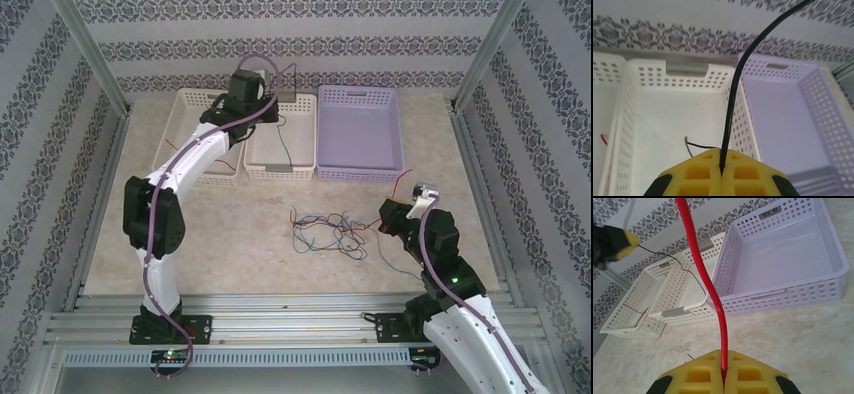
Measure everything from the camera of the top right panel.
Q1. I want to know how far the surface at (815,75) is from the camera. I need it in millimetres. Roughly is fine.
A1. 448 millimeters

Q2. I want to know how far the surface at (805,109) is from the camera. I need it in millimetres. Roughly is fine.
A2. 462 millimeters

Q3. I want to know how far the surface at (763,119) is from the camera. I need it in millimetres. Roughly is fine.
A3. 399 millimeters

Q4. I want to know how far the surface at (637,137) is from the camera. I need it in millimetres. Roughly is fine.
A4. 288 millimeters

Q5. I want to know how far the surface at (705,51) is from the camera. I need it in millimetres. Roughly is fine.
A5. 391 millimeters

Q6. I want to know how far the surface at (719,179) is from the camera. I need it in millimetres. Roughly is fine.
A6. 61 millimeters

